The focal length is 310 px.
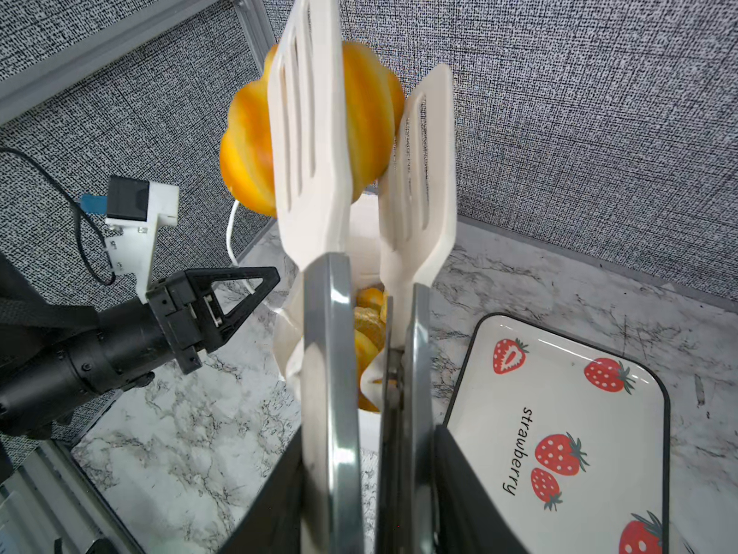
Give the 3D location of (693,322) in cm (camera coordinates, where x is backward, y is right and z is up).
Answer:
(-48.2, 51.6, -6.7)

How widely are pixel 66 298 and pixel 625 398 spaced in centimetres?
87.6

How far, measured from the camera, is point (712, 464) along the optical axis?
39.3 centimetres

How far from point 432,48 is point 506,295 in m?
0.40

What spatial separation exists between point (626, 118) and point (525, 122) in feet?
0.43

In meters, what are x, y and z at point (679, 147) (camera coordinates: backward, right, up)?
(-0.409, 0.426, 0.166)

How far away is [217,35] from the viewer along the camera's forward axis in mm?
570

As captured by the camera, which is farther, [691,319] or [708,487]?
[691,319]

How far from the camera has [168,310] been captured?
23.2 cm

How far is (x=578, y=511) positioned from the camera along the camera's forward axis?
0.39 metres

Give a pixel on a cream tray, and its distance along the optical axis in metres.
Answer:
(569, 383), 0.464 metres

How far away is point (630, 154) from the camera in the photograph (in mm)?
446

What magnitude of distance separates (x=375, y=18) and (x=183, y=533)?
30.44 inches

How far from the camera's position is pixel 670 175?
438 millimetres

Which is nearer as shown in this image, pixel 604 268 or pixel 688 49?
pixel 688 49

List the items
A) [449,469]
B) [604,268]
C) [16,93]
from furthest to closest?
[604,268]
[16,93]
[449,469]

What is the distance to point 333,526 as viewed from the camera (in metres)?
0.06

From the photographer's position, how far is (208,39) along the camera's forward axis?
557 mm
